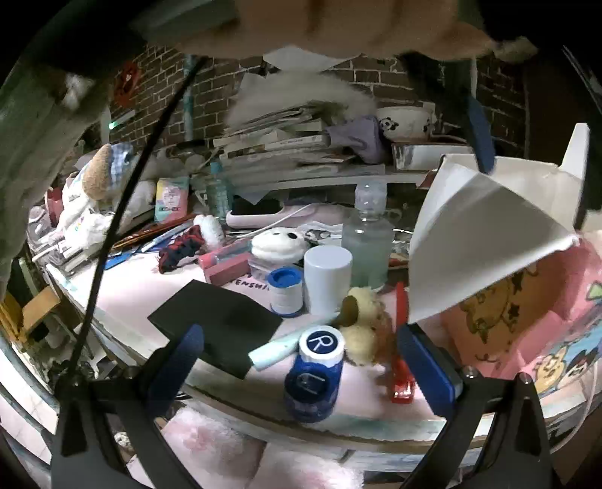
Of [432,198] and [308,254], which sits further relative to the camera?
[308,254]

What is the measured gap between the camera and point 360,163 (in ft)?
1.243

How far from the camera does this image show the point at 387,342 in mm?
151

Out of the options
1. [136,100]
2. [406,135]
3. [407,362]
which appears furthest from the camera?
[136,100]

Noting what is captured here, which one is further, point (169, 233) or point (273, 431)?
point (169, 233)

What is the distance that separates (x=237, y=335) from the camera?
165 millimetres

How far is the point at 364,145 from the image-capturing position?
37.2cm

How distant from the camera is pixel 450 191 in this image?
0.386ft

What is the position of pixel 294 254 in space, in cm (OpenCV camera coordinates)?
(-0.6, 0.0, 20.5)

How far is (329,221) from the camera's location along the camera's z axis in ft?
1.158

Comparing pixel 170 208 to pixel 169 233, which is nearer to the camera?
pixel 169 233

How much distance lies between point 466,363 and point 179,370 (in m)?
0.176

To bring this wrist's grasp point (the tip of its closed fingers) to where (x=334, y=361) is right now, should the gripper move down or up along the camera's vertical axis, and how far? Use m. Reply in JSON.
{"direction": "down", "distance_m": 0.028}

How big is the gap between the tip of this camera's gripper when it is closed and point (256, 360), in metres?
0.049

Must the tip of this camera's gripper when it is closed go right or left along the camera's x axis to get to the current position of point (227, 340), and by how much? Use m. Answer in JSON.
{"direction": "left", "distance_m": 0.056}

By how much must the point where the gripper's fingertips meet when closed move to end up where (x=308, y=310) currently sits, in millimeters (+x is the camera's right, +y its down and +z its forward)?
(5, 12, 73)

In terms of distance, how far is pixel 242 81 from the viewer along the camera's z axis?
51.3 cm

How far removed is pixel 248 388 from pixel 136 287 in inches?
7.91

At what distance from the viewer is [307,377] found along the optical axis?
11.5 cm

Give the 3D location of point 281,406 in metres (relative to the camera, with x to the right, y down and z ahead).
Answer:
(-0.012, 0.095, 0.123)

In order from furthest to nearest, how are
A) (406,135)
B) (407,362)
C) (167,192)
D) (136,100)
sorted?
(136,100) > (167,192) > (406,135) > (407,362)

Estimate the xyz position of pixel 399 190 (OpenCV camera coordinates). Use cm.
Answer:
(18.2, -12.0, 38.6)

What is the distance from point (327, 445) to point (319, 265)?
133mm

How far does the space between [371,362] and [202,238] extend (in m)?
0.238

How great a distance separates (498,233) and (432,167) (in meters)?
0.304

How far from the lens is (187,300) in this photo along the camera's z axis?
189 mm

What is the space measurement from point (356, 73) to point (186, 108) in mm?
587
